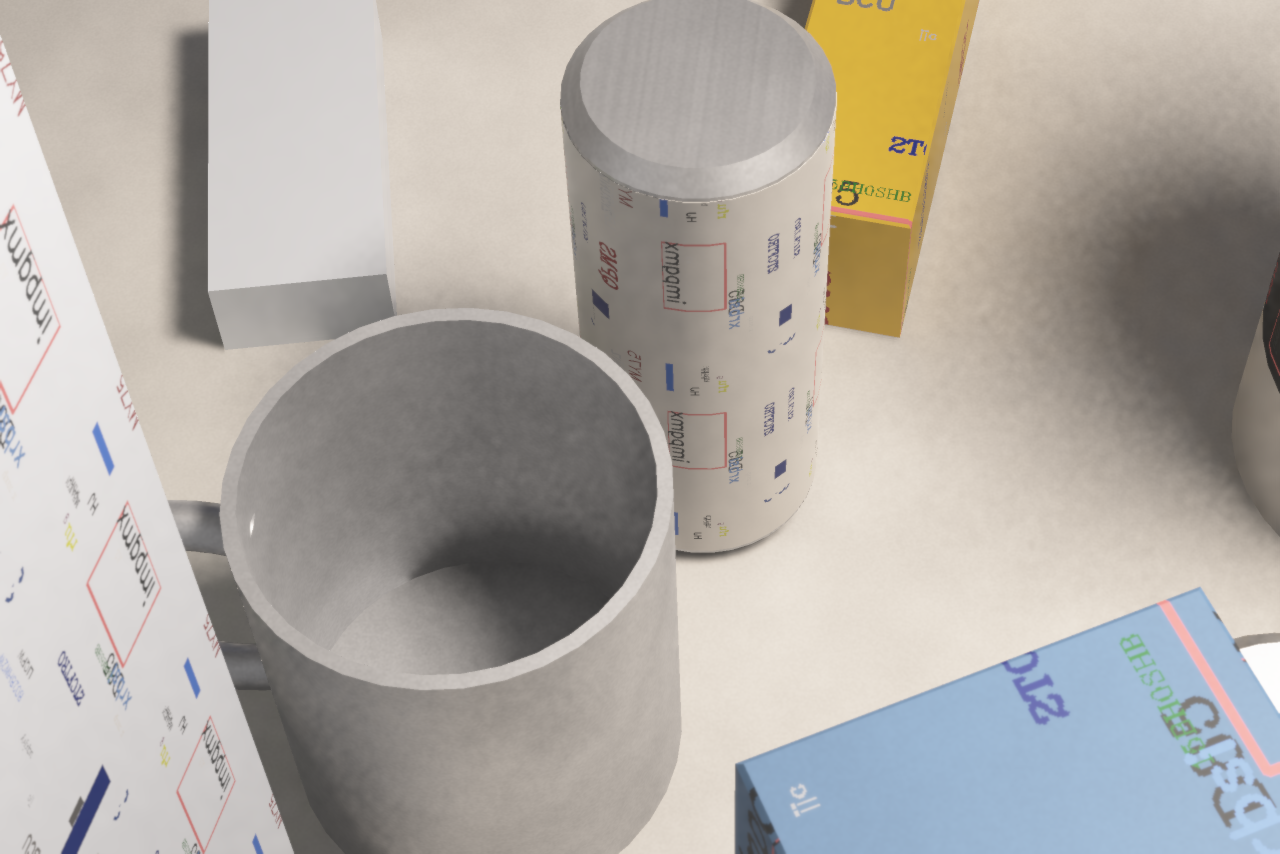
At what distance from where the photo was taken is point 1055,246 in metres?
0.60

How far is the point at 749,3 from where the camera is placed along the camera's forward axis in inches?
18.32

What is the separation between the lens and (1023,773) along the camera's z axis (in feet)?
0.93

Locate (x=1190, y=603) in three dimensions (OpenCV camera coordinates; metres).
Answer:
(0.068, 0.022, 0.295)

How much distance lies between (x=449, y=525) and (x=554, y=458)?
40 mm

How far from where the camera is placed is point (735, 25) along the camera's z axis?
462mm

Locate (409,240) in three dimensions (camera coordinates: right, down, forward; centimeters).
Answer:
(-5.9, -4.7, 60.7)

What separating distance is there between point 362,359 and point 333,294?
104 millimetres

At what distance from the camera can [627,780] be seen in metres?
0.49

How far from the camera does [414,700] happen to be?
1.407 feet

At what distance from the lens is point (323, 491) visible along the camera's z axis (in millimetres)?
496

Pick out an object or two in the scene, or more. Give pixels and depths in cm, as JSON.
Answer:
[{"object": "mug", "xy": [459, 563], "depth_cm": 54.7}]

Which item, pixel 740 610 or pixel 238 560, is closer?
pixel 238 560

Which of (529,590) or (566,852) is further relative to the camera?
(529,590)

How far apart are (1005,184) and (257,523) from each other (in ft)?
0.77

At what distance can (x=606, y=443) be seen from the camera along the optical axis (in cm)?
48.5

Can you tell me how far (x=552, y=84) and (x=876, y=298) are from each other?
0.12 meters

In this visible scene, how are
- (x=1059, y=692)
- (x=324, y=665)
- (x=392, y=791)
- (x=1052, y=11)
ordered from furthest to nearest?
(x=1052, y=11), (x=392, y=791), (x=324, y=665), (x=1059, y=692)
